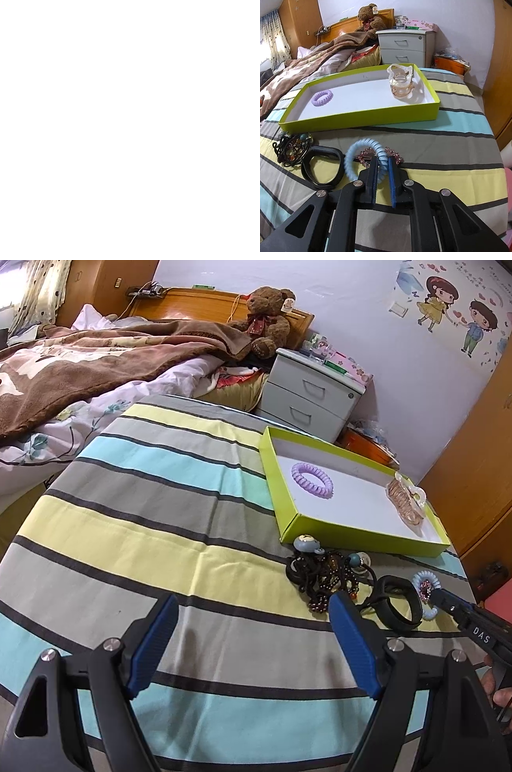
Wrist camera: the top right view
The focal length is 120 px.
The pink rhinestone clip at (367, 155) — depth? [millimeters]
134
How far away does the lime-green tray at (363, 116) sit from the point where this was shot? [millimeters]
154
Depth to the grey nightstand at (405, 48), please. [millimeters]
760
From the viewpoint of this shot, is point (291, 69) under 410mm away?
no
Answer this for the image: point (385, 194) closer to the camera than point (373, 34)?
yes
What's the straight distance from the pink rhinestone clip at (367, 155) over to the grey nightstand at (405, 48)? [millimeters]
900
